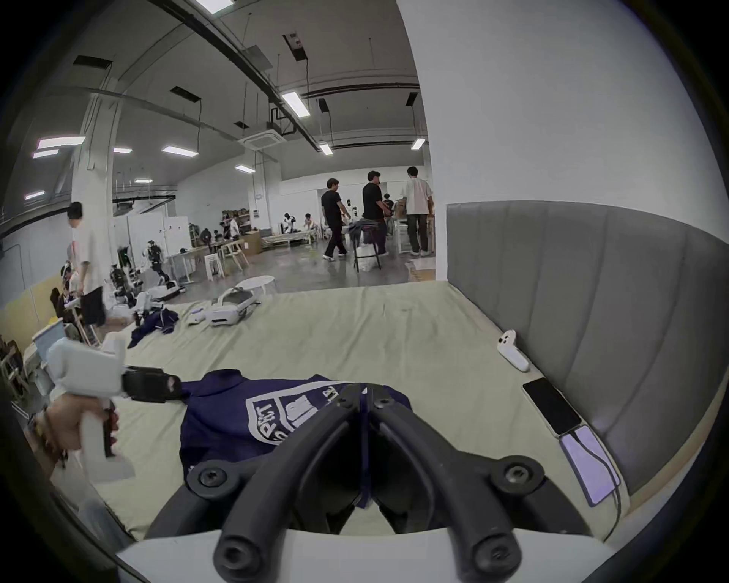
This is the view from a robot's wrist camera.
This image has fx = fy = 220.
Quick one: the spot at (317, 345) nearer the lens than the spot at (377, 321)?
(1) Yes
(2) No
Answer: 1
Estimate how far the spot at (317, 345) lies from the spot at (456, 374) in the physical scene.
(1) 8.5 inches
(2) 26.9 inches
(3) 15.1 inches
Answer: 3
depth from camera for the spot at (280, 333)
(1) 26.7 inches
(2) 67.8 inches
(3) 108.1 inches
(4) 42.5 inches
Answer: 1
